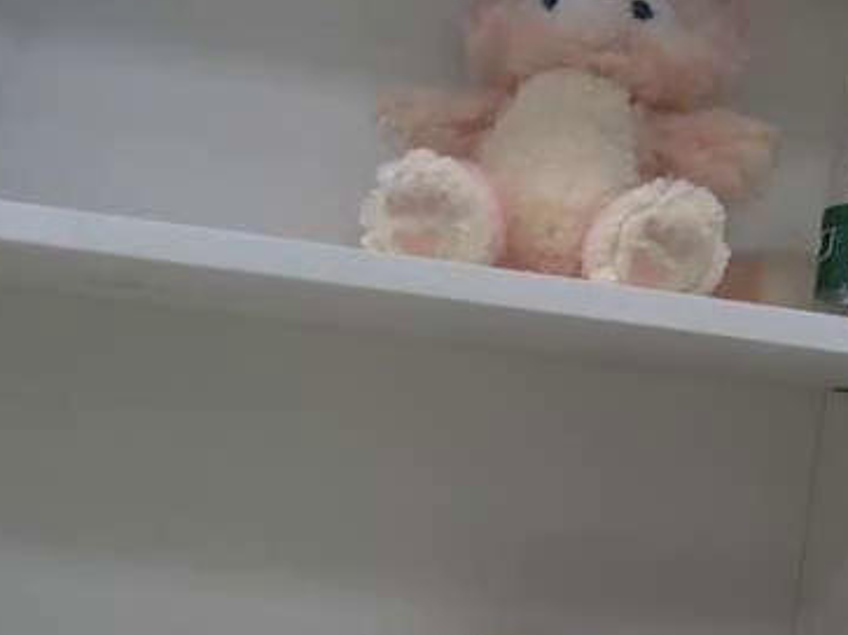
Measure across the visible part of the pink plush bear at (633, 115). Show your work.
Real size ≈ 20.0 cm
Opposite edges: (457, 91), (771, 134)
Apparent size = √((771 - 457)² + (134 - 91)²) = 317 px
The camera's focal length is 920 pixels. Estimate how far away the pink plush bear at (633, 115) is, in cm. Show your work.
Distance from the camera = focal length × real size / apparent size = 920 × 20.0 / 317 = 58.0 cm
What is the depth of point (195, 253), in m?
0.428
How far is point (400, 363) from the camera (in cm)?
67.2
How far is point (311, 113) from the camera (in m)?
0.661
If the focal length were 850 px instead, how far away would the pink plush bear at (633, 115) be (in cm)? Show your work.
Distance from the camera = focal length × real size / apparent size = 850 × 20.0 / 317 = 53.6 cm
